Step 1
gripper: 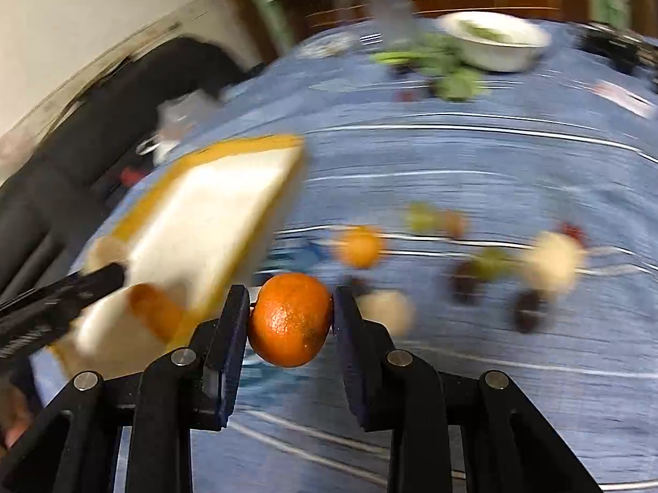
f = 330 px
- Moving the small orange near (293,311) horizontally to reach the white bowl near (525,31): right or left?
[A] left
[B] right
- B
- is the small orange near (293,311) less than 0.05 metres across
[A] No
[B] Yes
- B
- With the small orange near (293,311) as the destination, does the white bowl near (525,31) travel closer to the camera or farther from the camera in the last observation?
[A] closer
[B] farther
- A
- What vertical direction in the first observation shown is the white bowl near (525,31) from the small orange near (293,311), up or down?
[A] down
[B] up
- B
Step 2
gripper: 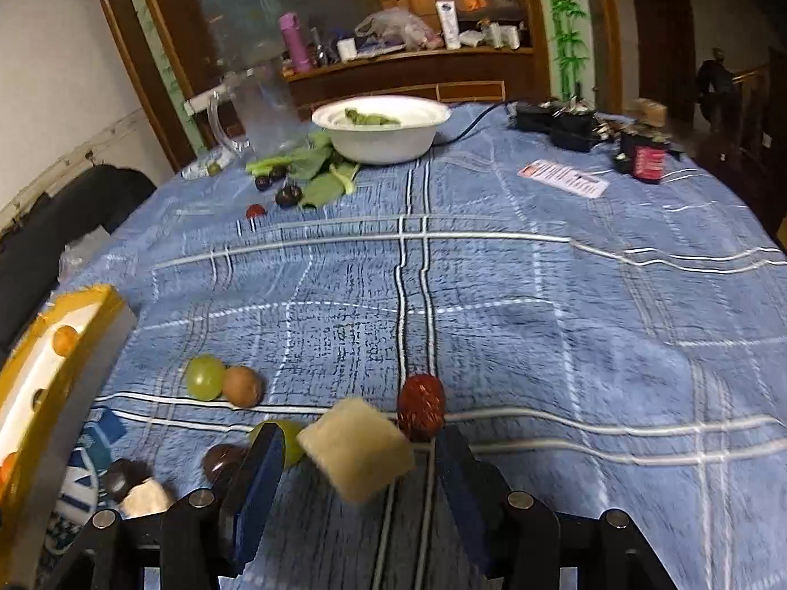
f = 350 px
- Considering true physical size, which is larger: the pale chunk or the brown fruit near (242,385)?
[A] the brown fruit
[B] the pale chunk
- B
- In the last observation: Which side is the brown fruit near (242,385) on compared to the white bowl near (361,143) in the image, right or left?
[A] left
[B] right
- A
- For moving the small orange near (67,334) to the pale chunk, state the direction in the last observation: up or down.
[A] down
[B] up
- A
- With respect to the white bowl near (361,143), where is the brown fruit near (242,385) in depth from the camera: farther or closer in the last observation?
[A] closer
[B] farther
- A
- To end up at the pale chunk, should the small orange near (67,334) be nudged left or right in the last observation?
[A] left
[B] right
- B
